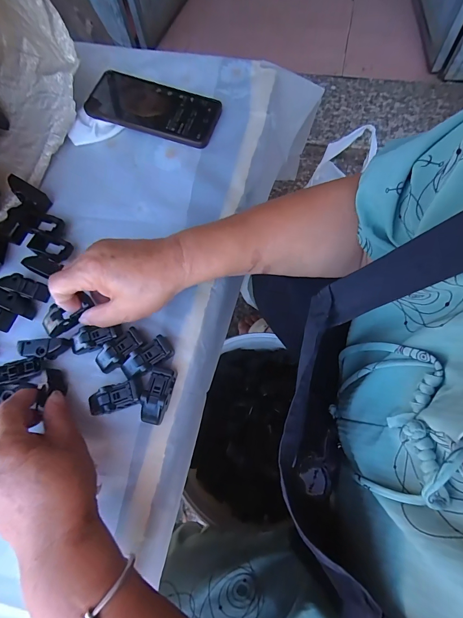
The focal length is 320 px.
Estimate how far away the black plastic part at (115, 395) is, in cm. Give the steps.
Opposite edges: (88, 403), (141, 390)
Real span across the line of sight ≈ 5.1 cm
Apparent span = √((141 - 88)² + (403 - 390)²) = 55 px
Depth = focal length × real span / apparent span = 320 × 5.1 / 55 = 29.7 cm
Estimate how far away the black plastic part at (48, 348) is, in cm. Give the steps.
Opposite edges: (17, 346), (71, 346)
Real span across the line of sight ≈ 5.4 cm
Apparent span = 71 - 17 = 54 px
Depth = focal length × real span / apparent span = 320 × 5.4 / 54 = 32.0 cm
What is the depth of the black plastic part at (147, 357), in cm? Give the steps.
Opposite edges: (123, 373), (170, 343)
Real span across the line of sight ≈ 5.3 cm
Apparent span = √((170 - 123)² + (373 - 343)²) = 56 px
Depth = focal length × real span / apparent span = 320 × 5.3 / 56 = 30.3 cm
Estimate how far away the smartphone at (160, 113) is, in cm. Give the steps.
Opposite edges: (92, 90), (216, 126)
Real span across the line of sight ≈ 17.1 cm
Apparent span = √((216 - 92)² + (126 - 90)²) = 129 px
Depth = focal length × real span / apparent span = 320 × 17.1 / 129 = 42.4 cm
